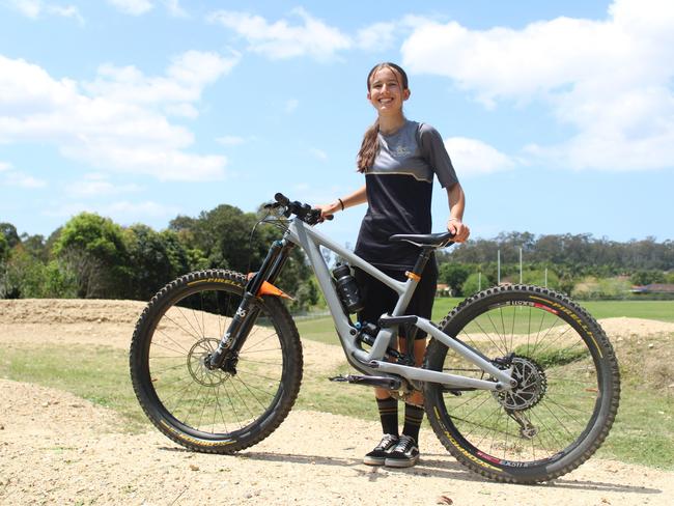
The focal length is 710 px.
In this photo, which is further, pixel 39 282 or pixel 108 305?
pixel 39 282

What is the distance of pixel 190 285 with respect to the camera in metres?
5.04

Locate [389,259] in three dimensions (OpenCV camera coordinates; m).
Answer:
(0.35, 0.05, 4.73)

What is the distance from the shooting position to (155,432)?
5.98 m

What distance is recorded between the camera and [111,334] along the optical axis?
61.2 feet

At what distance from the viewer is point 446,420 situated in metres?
4.51

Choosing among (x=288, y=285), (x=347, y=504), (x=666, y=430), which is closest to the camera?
(x=347, y=504)

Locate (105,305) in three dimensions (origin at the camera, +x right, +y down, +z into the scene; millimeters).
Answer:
(-6742, 1523, 20594)

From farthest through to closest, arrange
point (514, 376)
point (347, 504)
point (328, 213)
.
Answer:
point (328, 213), point (514, 376), point (347, 504)

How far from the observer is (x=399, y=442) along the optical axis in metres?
4.90

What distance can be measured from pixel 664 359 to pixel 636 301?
197ft

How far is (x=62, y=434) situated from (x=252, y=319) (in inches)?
78.2

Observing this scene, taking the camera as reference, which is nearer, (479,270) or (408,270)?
(408,270)

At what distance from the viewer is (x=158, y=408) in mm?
5137

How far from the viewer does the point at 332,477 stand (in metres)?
4.22

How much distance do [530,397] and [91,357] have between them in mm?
11899

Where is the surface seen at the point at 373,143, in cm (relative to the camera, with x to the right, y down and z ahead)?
(25, -76, 490)

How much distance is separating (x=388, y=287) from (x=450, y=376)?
751 millimetres

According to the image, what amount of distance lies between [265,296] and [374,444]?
1814mm

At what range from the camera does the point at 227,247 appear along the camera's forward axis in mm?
58406

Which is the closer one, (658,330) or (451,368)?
(451,368)

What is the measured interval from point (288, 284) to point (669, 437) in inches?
1611

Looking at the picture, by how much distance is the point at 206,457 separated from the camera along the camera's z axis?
15.4ft
